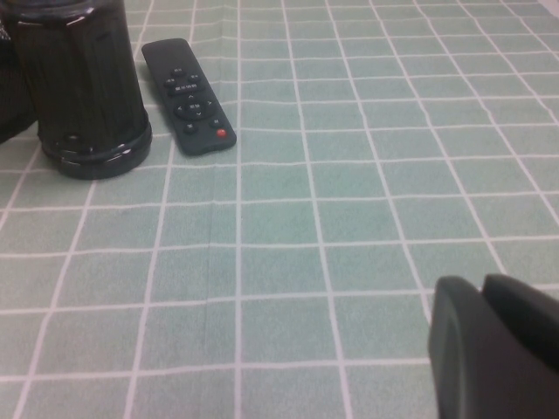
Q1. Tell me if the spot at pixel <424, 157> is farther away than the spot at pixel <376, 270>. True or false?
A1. True.

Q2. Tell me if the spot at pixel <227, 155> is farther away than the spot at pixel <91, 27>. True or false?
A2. True.

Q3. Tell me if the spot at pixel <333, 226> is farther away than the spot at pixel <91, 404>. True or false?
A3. True.

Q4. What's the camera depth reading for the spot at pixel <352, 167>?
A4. Around 405 millimetres.

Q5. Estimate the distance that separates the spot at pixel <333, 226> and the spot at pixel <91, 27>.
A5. 192 millimetres or so.

